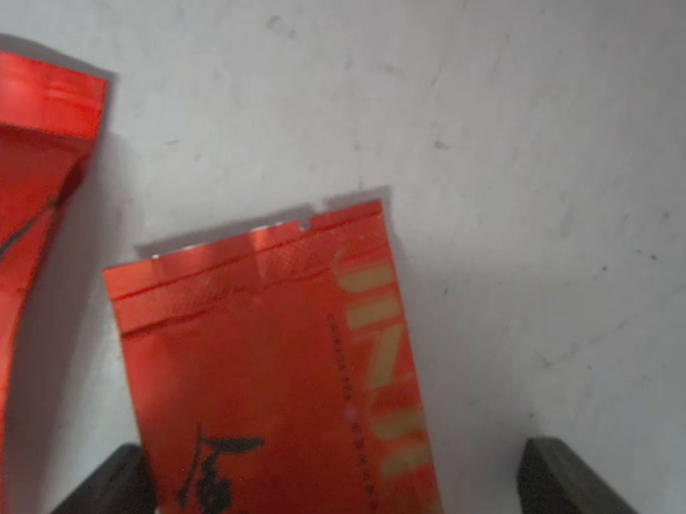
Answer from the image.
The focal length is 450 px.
Prompt: From where the fingers are now, what move reaches the loose tea bag seen at <279, 371>? Give all three directions. Measure in cm.
Response: 0.4 centimetres left; 2.4 centimetres up; 0.3 centimetres back

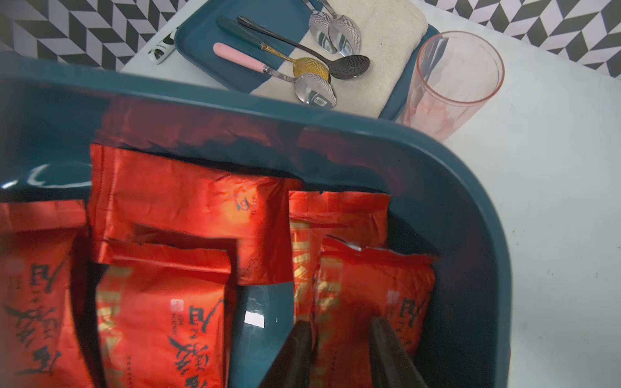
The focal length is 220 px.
Prompt: From where the fingers are now, what move reaches the shiny red foil tea bags seen at <188, 207>? Give all three directions. Measure in cm.
Response: 6.5 centimetres left; 3.7 centimetres up; 3.0 centimetres forward

